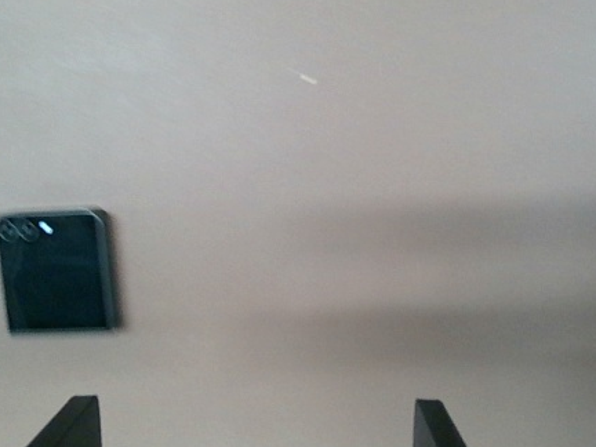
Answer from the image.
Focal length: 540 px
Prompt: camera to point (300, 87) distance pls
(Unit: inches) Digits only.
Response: 13.1

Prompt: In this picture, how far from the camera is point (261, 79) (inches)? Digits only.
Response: 13.1

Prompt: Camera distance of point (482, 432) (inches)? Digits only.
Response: 14.3

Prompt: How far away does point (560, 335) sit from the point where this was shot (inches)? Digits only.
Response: 13.8

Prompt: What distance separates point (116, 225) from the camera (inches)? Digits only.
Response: 13.9

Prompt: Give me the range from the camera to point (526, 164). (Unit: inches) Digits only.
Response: 13.1

